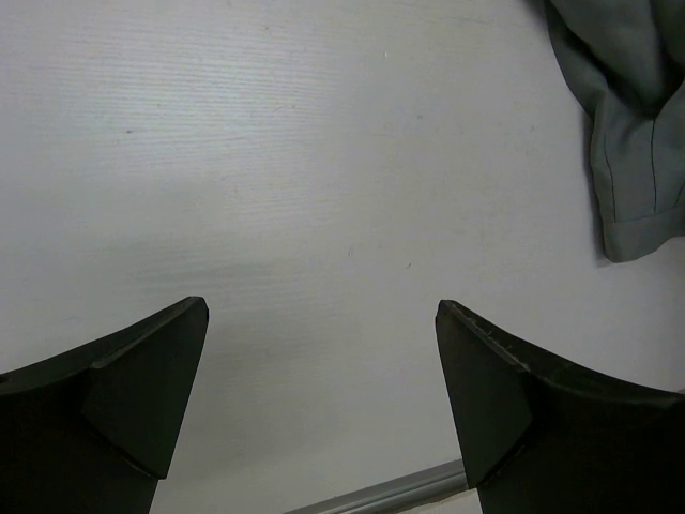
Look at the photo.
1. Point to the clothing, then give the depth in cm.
<632, 140>, 39.7 centimetres
